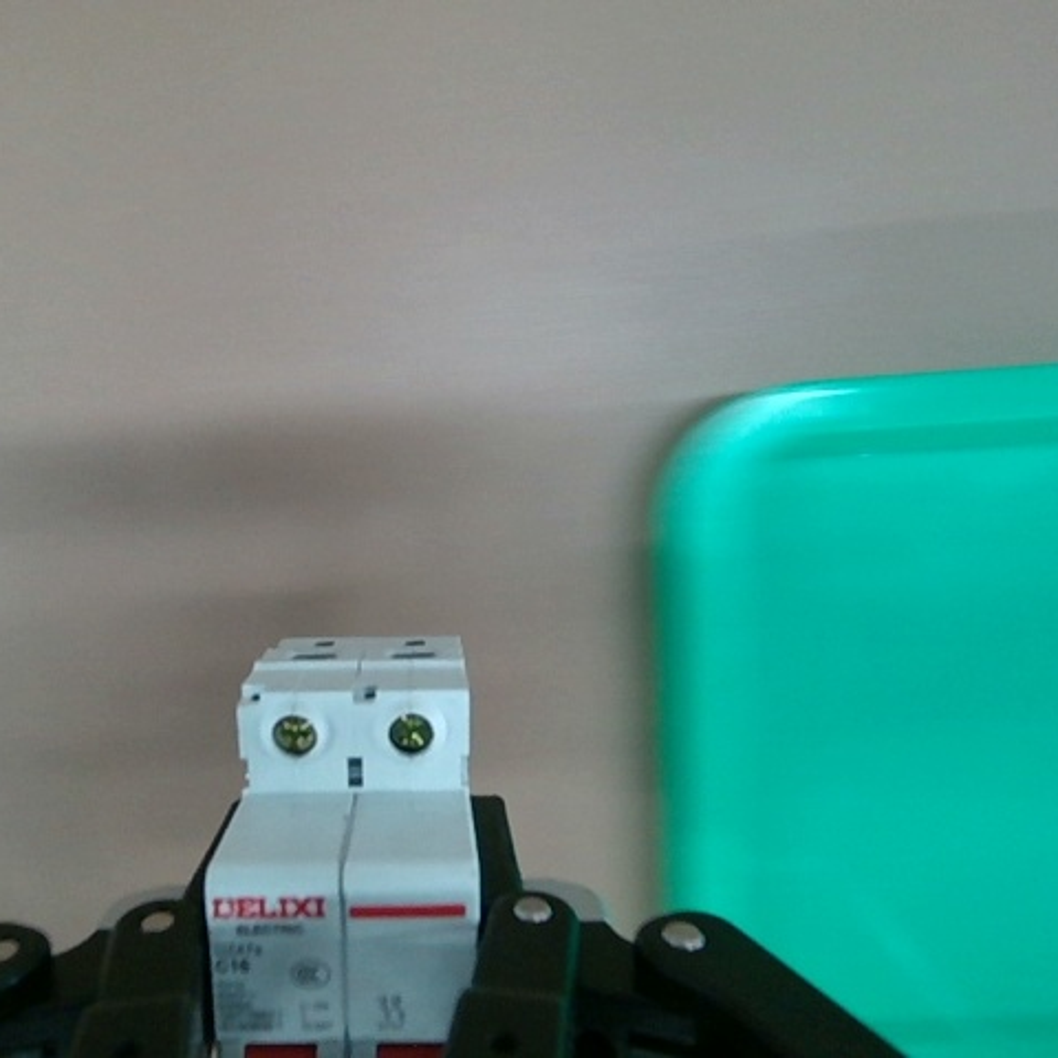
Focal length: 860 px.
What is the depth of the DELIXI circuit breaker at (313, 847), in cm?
12.0
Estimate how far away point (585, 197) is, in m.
0.244
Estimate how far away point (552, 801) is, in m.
0.275
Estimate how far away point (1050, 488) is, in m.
0.253
